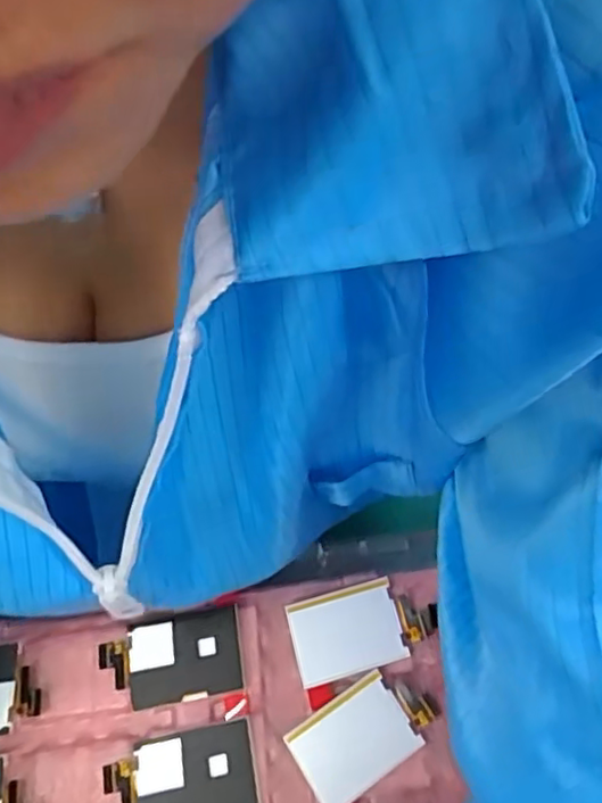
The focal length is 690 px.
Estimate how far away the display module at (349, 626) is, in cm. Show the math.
Endpoints: (295, 656), (428, 615)
Actual size ≈ 6.1 cm
Size in the image = √((428 - 295)² + (656 - 615)²) = 139 px
Depth = focal length · actual size / size in the image = 690 · 6.1 / 139 = 30.3 cm
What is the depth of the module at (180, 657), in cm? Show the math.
Endpoints: (99, 667), (239, 638)
Actual size ≈ 6.0 cm
Size in the image = √((239 - 99)² + (667 - 638)²) = 143 px
Depth = focal length · actual size / size in the image = 690 · 6.0 / 143 = 29.0 cm
